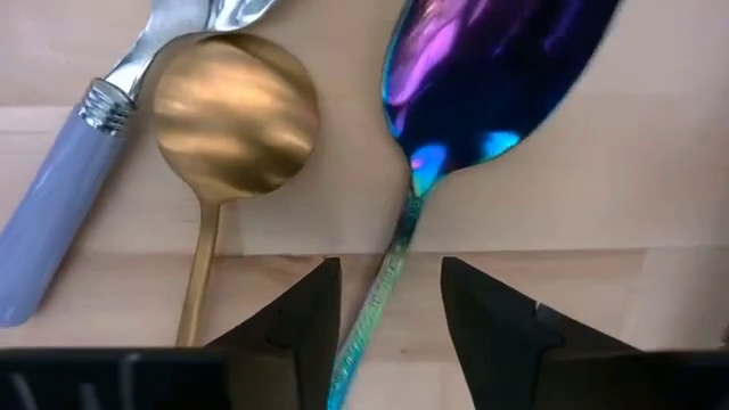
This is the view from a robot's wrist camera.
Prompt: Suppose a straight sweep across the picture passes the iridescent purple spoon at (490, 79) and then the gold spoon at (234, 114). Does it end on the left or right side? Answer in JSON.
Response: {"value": "left"}

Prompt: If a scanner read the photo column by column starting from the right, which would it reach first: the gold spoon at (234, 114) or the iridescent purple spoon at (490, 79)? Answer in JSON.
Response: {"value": "the iridescent purple spoon"}

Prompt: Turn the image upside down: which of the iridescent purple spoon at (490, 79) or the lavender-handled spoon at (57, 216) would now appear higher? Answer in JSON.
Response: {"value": "the lavender-handled spoon"}

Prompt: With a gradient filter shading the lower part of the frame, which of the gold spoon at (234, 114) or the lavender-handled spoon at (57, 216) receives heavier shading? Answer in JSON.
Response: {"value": "the lavender-handled spoon"}

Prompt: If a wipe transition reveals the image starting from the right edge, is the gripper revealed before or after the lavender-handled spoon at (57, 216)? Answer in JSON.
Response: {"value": "before"}

